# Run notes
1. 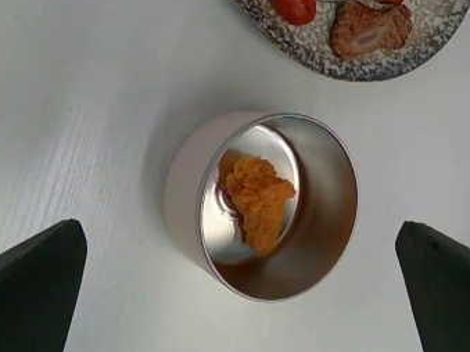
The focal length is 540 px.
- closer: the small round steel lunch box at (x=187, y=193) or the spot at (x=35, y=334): The spot at (x=35, y=334).
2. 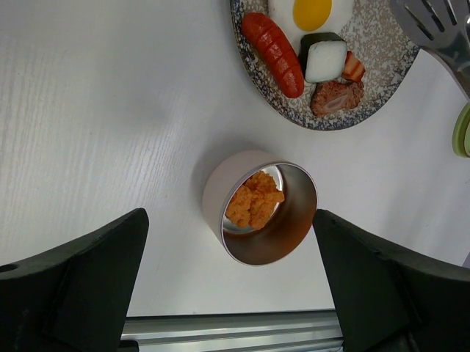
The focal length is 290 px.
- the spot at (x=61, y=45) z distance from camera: 22.2 centimetres.
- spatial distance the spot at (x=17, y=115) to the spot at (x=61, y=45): 6.6 centimetres.
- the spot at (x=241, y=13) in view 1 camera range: 36.1 centimetres.
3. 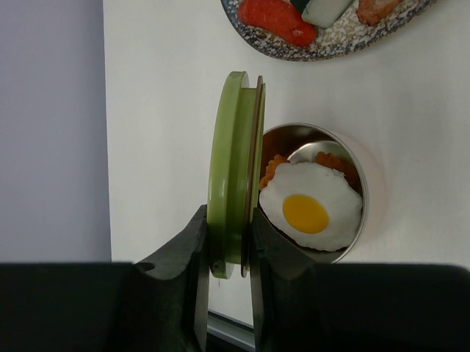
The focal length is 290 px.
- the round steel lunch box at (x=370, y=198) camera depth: 19.3 centimetres.
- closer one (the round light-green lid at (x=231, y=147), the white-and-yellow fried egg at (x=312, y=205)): The round light-green lid.
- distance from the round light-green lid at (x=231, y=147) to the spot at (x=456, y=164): 18.5 centimetres.
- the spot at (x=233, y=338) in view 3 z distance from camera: 34.2 centimetres.
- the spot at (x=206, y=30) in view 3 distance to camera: 36.0 centimetres.
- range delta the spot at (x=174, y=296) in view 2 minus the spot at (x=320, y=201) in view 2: -5.5 centimetres.
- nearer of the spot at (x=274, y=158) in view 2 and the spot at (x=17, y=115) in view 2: The spot at (x=17, y=115) in view 2.
